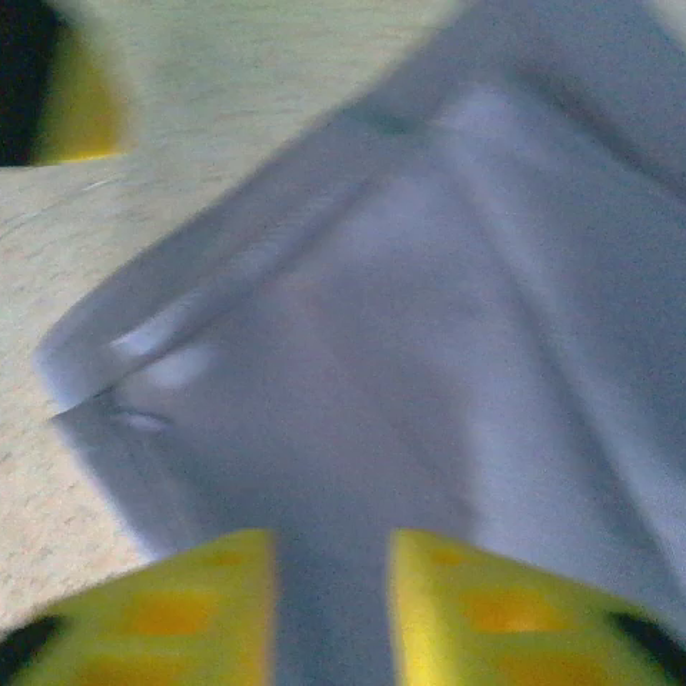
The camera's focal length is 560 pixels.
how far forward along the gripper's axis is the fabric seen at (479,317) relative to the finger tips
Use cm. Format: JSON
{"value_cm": 8.3}
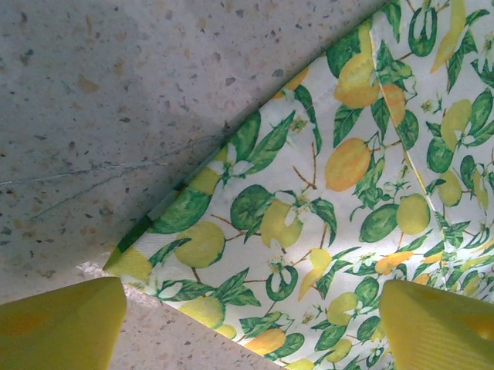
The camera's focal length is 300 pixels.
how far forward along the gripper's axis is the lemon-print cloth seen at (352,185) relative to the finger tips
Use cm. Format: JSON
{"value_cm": 5.5}
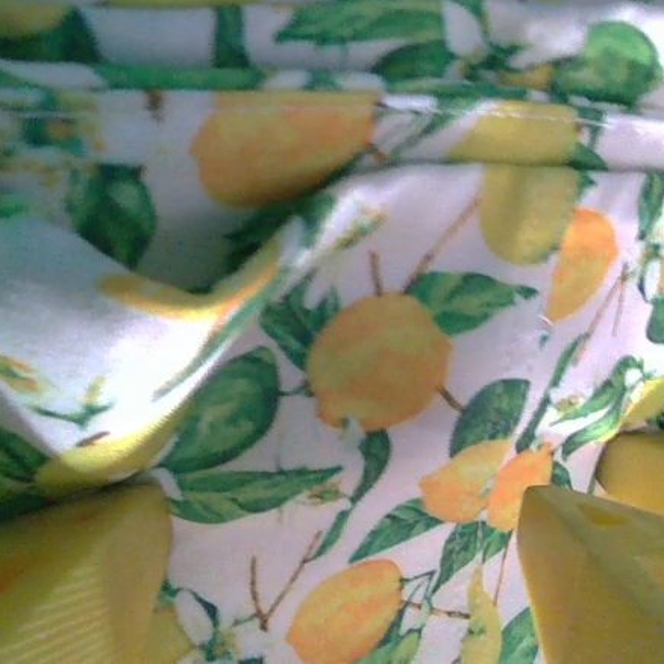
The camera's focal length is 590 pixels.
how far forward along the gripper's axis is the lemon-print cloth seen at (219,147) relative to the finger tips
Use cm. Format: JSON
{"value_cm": 0.8}
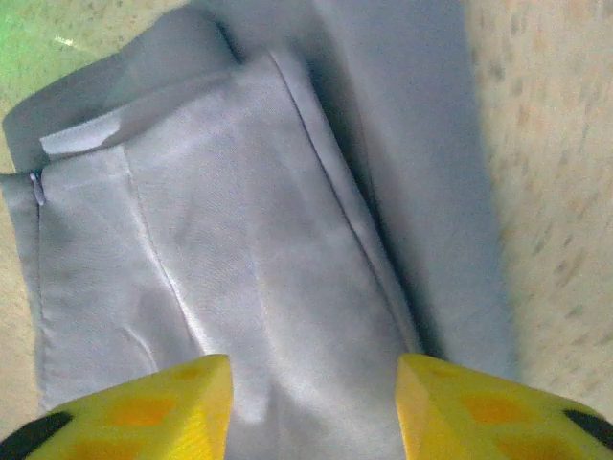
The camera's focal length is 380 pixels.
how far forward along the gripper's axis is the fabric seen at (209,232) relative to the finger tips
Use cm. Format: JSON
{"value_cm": 5.6}
